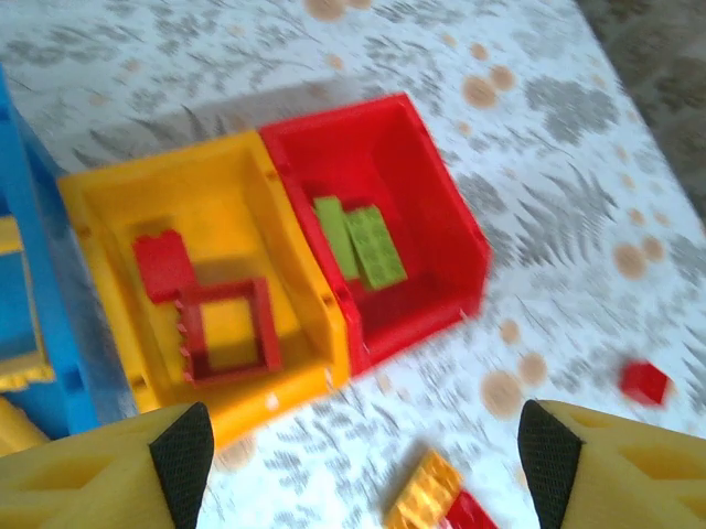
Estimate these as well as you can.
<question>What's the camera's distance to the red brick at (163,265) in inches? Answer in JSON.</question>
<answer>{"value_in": 11.2}</answer>
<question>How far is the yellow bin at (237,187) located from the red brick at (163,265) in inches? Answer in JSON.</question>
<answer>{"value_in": 3.2}</answer>
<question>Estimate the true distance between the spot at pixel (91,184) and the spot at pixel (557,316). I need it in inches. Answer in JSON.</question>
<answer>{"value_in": 15.3}</answer>
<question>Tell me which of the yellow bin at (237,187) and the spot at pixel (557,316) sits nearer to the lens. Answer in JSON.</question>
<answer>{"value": "yellow bin at (237,187)"}</answer>
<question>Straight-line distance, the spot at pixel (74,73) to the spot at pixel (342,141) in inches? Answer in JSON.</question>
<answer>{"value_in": 8.6}</answer>
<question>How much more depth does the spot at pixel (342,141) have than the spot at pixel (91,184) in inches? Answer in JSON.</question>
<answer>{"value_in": 3.7}</answer>
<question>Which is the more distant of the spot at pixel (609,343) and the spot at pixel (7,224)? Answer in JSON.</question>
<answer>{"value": "spot at pixel (609,343)"}</answer>
